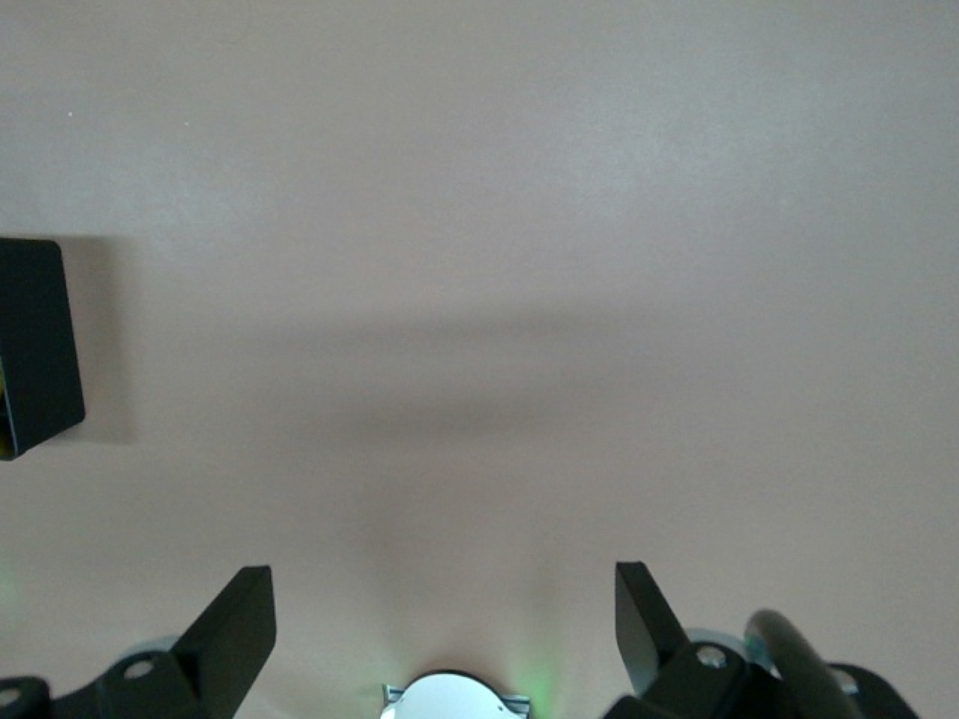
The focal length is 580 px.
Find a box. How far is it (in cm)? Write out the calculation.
Pixel: (33, 345)
Opposite edges: (42, 240), (42, 442)
Size in the image = 442 − 240 = 202 px
Real size ≈ 22.8 cm
Distance from the camera = focal length × real size / size in the image = 580 × 22.8 / 202 = 65.5 cm
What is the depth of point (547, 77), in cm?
54.8
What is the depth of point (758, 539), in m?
0.620
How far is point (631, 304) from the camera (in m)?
0.585
